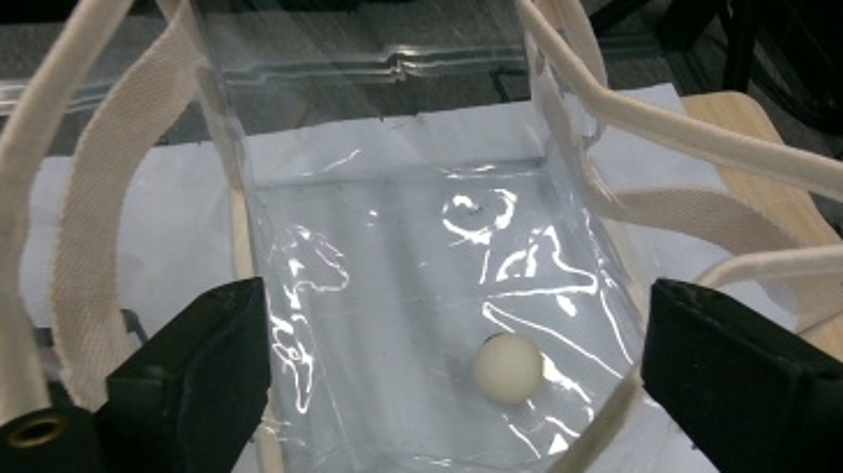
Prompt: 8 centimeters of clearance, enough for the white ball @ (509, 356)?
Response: yes

